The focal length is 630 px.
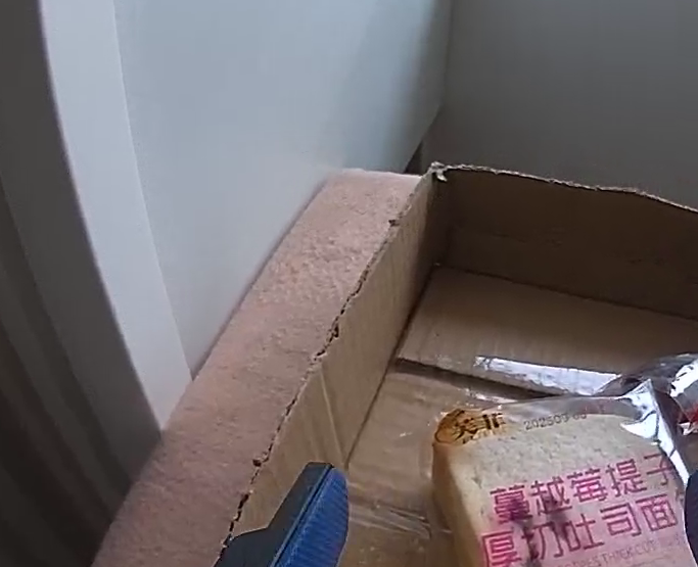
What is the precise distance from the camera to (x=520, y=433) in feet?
0.653

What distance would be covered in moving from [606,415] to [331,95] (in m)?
0.299

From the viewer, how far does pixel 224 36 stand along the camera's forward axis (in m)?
0.268

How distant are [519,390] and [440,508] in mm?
85

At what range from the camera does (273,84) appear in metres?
0.331

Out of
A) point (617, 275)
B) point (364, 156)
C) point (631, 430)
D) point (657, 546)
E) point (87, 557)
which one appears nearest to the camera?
point (657, 546)

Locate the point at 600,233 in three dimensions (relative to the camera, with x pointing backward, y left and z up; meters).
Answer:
(-0.297, -0.125, 0.026)

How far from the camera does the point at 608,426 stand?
0.194 m

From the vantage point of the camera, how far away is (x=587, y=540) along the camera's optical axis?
0.543ft

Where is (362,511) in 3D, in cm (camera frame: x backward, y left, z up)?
(-22.5, -0.2, -8.4)

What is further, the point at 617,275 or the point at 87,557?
the point at 87,557

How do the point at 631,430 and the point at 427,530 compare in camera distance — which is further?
the point at 427,530

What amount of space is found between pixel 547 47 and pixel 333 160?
0.415 meters

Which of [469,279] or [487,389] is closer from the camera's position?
[487,389]

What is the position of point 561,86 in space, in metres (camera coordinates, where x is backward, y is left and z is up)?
(-0.739, -0.260, 0.255)

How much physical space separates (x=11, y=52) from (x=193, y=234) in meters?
0.136

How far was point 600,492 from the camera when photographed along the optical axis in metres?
0.176

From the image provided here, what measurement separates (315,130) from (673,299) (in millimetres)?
246

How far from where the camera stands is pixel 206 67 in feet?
0.857

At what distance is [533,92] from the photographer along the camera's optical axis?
2.480 ft

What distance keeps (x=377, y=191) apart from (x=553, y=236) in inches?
5.22

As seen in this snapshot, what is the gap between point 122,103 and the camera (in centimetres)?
20.2

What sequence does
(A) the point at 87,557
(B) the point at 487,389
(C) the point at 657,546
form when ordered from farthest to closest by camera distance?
(A) the point at 87,557
(B) the point at 487,389
(C) the point at 657,546
